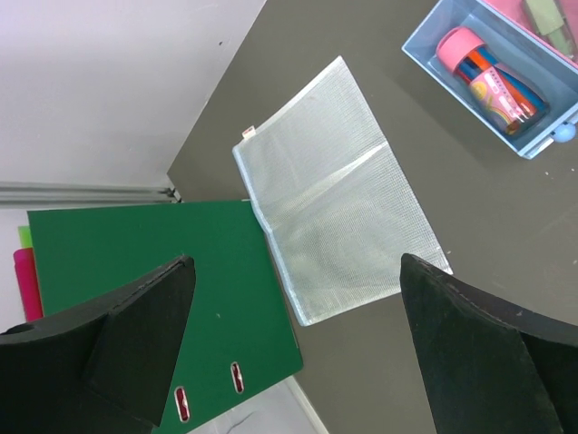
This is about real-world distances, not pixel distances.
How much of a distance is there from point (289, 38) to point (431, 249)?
0.380 meters

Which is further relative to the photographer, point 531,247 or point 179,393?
point 179,393

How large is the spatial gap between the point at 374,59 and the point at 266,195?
0.260 meters

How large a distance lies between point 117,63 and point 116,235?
0.265 m

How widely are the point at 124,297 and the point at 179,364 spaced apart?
371 mm

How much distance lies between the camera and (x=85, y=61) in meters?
0.487

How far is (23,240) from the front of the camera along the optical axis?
388mm

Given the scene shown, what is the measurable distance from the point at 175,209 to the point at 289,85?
257mm

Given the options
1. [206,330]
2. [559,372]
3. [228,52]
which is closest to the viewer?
[559,372]

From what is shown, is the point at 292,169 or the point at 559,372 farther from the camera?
the point at 292,169

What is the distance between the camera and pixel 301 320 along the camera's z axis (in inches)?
21.66

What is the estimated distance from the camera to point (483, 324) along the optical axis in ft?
0.263

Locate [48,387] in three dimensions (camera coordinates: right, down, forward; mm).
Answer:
(-44, 31, 65)

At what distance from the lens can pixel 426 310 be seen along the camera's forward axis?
11.7cm

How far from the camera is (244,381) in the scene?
1.558 feet

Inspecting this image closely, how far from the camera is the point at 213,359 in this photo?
456mm

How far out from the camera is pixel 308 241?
541 mm

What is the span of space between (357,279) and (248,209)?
8.25 inches

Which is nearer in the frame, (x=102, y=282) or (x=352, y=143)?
(x=102, y=282)

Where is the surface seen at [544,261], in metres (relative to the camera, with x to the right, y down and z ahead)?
(0.268, 0.046, 0.364)

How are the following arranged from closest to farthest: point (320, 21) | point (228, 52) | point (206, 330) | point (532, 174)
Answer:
point (532, 174) < point (206, 330) < point (320, 21) < point (228, 52)

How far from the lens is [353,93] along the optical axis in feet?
1.600

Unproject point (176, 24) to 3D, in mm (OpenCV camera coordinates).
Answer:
(-167, -286, 523)
